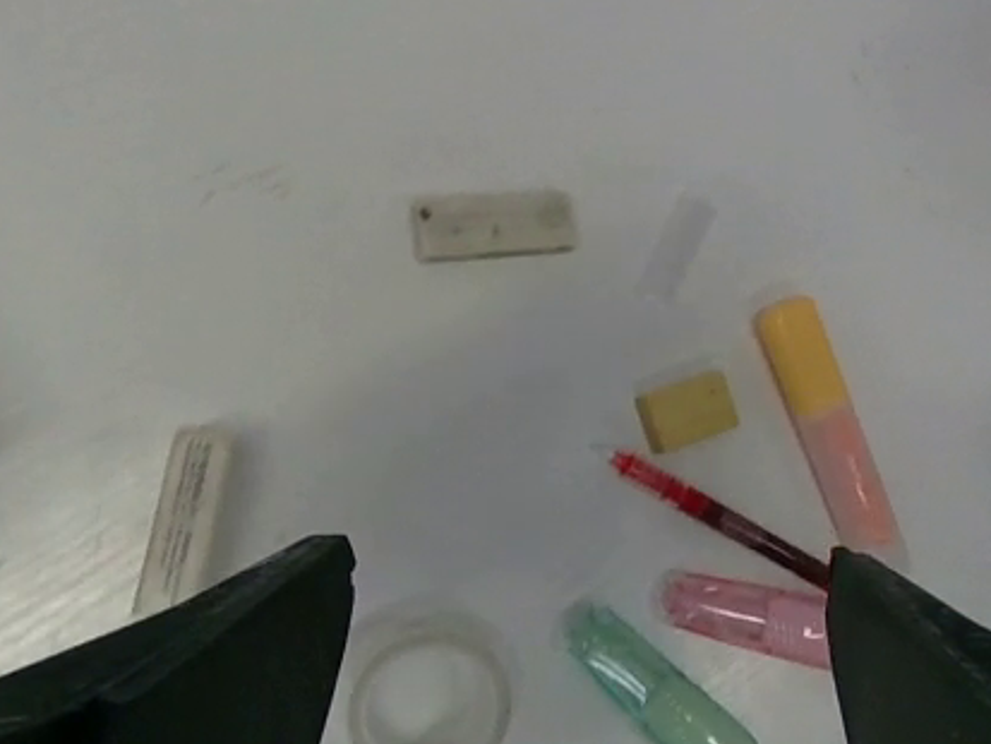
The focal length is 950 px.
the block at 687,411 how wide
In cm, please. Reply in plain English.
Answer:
I'd say 2.2 cm.
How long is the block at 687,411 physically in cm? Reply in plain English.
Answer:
I'd put the block at 687,411 at 3.4 cm.
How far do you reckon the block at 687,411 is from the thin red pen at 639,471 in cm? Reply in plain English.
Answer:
Around 2.7 cm.
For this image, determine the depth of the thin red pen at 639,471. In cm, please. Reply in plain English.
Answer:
It's roughly 33.5 cm from the lens.
